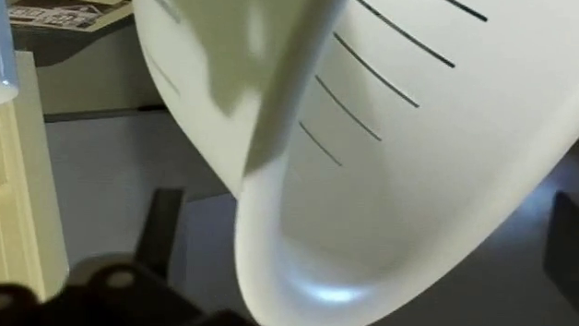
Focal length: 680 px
- white colander visible: True
- depth order the point at (192, 21) vs the point at (489, 310) - farther: The point at (489, 310)
- lens-to-point at (451, 179) distance: 0.340 metres
